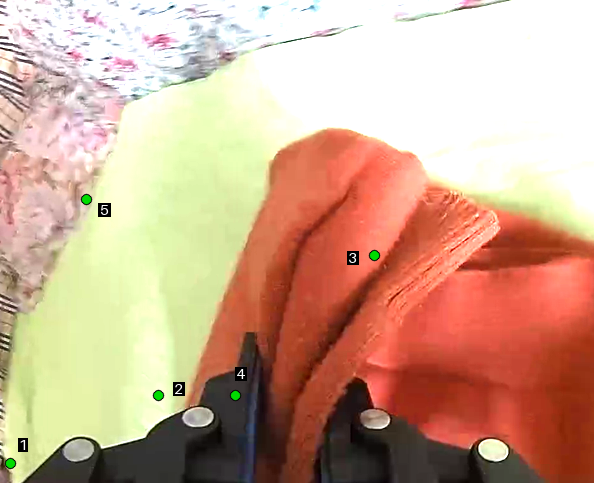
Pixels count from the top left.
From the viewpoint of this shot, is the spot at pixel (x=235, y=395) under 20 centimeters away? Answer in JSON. {"value": true}
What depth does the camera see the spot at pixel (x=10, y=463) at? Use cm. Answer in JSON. {"value_cm": 47.8}
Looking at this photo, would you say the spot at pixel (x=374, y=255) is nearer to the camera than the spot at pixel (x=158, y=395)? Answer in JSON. {"value": true}
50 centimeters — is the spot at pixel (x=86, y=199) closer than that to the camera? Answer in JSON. {"value": false}
